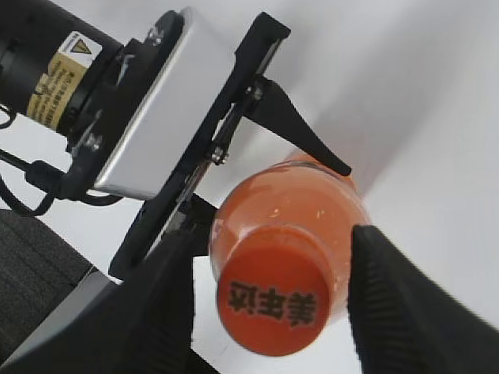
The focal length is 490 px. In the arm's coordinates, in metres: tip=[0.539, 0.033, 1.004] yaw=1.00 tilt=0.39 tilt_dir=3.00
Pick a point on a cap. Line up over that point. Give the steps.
Cap: at (274, 306)
Spot straight below the gripper: (272, 265)
Offset right in the picture ~ 0.001 m
Offset up in the picture ~ -0.009 m
Picture right, in the arm's axes = (cos(yaw), sin(yaw)) = (cos(1.00), sin(1.00)) = (0.540, 0.841)
Picture up, in the arm's axes = (-sin(yaw), cos(yaw)) = (-0.841, 0.540)
Move = offset right * picture right + offset up * picture up = 0.001 * (0.540, 0.841) + (-0.009) * (-0.841, 0.540) = (0.008, -0.004) m
Goal = tip + move = (0.539, 0.033) + (0.008, -0.004) = (0.547, 0.029) m
Distance to move = sqrt(0.008**2 + (-0.004)**2) = 0.009 m
Lined up before the move (within 0.02 m)? 0.009 < 0.02, so yes
